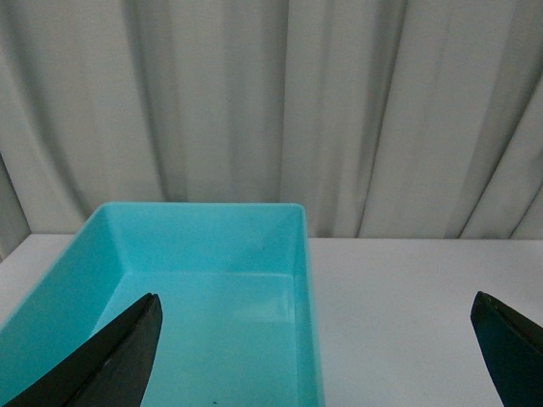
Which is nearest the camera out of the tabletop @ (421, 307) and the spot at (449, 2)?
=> The spot at (449, 2).
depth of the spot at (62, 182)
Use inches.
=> 20.5 in.
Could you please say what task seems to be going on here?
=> Unclear; perhaps placing something in the bin or picking from it.
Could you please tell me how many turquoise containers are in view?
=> Just one.
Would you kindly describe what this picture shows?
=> An open turquoise bin sits on a white surface in front of pale grey curtains, with two dark gripper fingers reaching in from the lower edges.
